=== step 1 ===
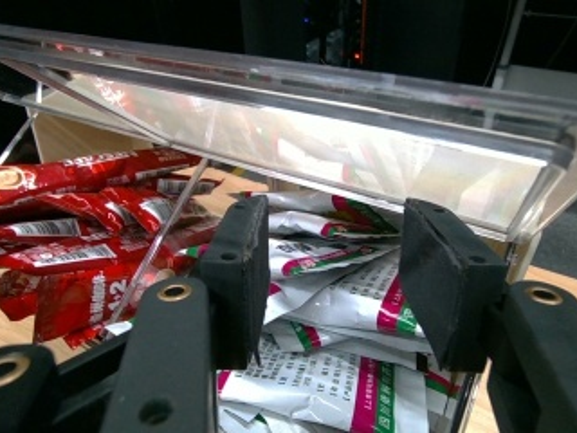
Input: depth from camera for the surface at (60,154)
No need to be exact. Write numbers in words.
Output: twenty-five centimetres
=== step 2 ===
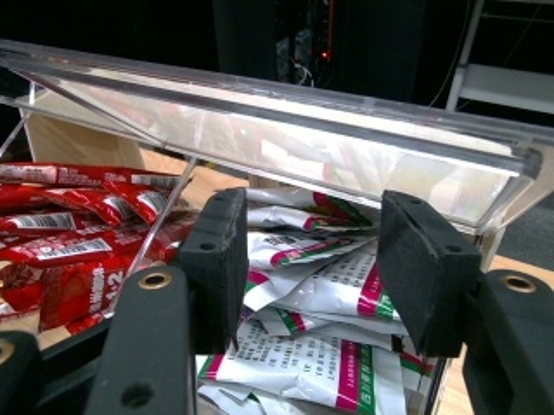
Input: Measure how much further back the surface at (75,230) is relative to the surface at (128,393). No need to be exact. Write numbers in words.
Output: fifteen centimetres
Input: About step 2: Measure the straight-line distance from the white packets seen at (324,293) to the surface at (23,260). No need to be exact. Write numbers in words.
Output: twelve centimetres
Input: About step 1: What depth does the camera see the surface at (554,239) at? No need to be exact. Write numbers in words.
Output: one hundred thirty-two centimetres
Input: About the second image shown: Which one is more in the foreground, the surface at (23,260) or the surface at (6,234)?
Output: the surface at (23,260)
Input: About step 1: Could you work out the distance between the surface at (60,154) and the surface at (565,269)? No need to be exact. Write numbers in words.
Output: one hundred forty-two centimetres
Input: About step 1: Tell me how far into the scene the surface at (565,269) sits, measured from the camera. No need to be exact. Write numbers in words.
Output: one hundred twenty-one centimetres
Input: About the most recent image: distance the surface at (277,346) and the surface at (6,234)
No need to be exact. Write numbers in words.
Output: fourteen centimetres
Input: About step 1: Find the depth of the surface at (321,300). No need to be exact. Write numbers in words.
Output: fifteen centimetres
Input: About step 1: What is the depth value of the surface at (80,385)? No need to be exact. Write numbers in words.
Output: six centimetres
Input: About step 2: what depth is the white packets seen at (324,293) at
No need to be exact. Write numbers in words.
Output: fifteen centimetres
